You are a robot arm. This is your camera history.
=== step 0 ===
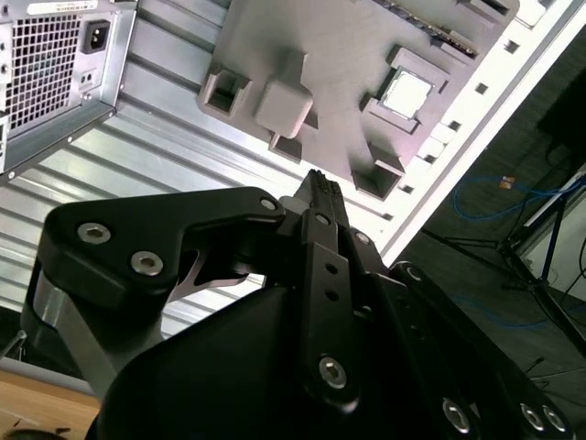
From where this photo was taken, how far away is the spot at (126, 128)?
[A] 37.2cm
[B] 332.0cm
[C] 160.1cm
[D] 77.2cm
[A]
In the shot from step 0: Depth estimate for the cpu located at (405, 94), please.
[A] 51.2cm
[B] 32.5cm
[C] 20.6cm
[B]
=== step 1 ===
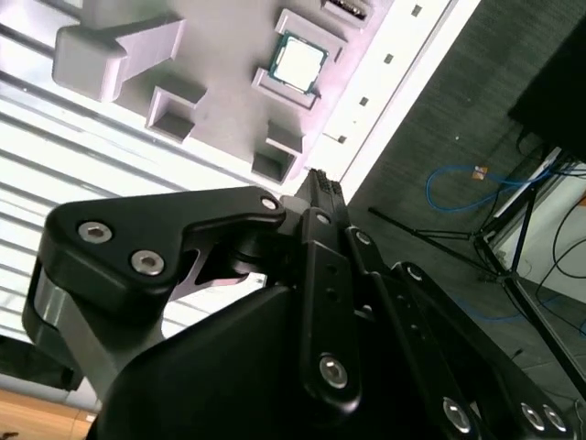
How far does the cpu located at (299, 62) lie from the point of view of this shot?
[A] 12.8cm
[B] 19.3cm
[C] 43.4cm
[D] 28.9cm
[D]
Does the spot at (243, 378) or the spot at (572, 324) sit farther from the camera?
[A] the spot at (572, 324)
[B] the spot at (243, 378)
[A]
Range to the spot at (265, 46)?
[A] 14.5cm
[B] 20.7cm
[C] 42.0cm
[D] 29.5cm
[D]
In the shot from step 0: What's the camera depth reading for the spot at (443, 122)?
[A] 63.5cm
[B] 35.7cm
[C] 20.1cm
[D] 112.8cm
[B]
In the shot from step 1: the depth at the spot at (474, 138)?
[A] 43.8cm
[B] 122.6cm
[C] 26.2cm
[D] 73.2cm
[B]
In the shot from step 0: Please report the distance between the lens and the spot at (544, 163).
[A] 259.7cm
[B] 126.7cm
[B]
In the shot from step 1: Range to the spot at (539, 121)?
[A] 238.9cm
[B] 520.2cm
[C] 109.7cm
[C]
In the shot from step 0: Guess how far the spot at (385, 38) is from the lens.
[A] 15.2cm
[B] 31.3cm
[B]
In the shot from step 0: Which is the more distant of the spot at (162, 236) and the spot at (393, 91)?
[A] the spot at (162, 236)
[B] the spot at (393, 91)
[B]
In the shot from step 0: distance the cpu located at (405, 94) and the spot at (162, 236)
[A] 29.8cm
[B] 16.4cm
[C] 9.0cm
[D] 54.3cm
[A]
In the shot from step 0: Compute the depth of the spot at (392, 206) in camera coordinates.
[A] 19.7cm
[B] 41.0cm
[B]
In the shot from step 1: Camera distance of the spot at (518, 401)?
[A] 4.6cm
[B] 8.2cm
[B]
